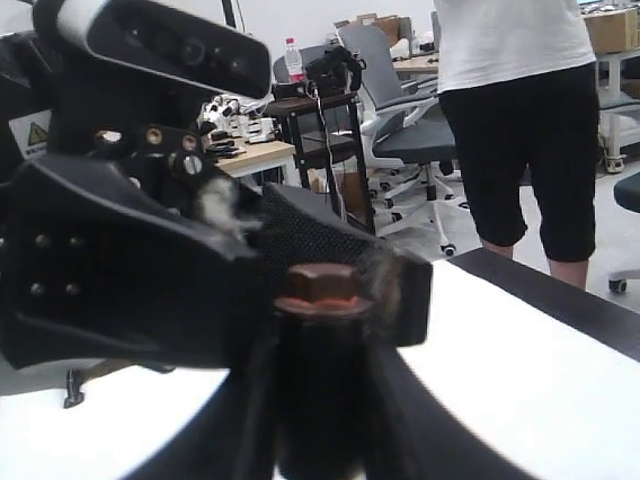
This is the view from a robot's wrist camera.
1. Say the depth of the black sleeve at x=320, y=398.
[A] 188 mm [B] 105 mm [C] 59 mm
B
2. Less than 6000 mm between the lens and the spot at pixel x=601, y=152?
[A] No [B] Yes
B
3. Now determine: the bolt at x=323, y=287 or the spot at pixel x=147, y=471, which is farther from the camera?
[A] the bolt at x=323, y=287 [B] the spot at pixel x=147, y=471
A
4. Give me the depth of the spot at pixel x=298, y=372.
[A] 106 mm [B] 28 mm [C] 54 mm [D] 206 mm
A
